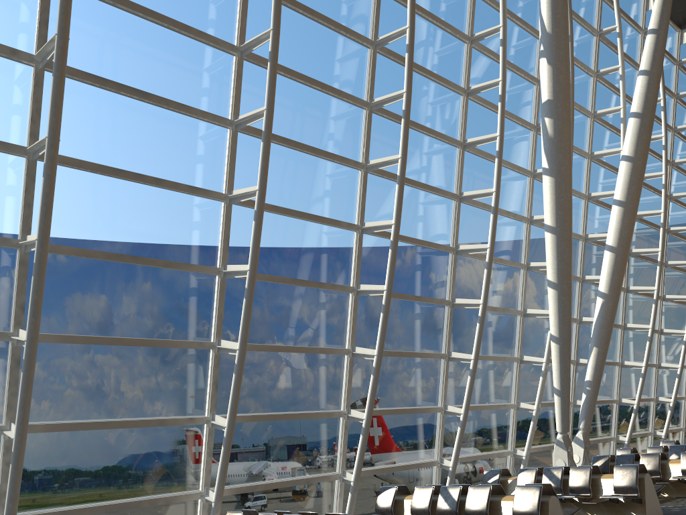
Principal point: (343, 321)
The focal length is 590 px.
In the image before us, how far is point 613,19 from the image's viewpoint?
1667cm

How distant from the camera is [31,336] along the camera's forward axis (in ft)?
21.4

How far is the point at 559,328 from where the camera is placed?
40.2 feet

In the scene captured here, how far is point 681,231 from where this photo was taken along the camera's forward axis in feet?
62.8

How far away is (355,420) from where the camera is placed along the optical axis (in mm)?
10430

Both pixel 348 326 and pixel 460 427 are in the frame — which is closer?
pixel 348 326

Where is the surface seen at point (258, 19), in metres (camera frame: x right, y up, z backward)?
(-1.32, 4.70, -9.19)

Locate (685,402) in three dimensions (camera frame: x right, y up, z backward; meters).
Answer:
(12.27, -2.87, -21.14)

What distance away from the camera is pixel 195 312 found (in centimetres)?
869

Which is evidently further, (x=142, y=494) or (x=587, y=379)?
(x=587, y=379)

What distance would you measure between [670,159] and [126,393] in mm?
19025

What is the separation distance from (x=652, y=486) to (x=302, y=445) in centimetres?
593

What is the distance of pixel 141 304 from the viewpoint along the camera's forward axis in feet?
26.8

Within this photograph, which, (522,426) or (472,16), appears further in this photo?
(522,426)

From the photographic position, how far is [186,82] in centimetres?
846

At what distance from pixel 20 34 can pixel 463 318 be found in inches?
365

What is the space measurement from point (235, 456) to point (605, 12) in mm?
15679

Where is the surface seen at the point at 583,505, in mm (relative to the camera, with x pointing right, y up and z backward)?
(4233, -3223, -10380)

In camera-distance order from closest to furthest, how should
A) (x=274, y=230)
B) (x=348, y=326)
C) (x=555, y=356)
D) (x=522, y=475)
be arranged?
1. (x=274, y=230)
2. (x=348, y=326)
3. (x=522, y=475)
4. (x=555, y=356)

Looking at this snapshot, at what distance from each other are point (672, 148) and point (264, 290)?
16.6 metres

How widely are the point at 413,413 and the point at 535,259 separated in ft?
18.1

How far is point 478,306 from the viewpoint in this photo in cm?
1188

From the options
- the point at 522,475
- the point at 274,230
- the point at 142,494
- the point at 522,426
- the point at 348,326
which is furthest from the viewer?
the point at 522,426
